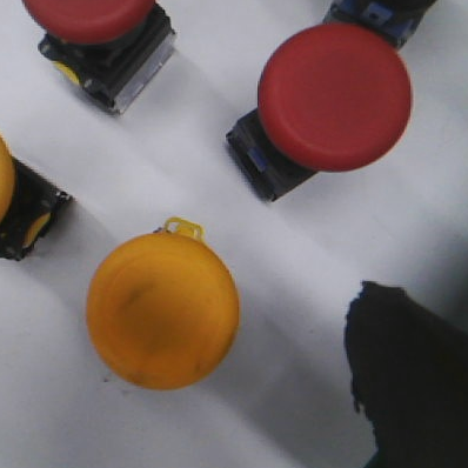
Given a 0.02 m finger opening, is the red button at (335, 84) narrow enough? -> no
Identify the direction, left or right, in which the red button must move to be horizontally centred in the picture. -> left
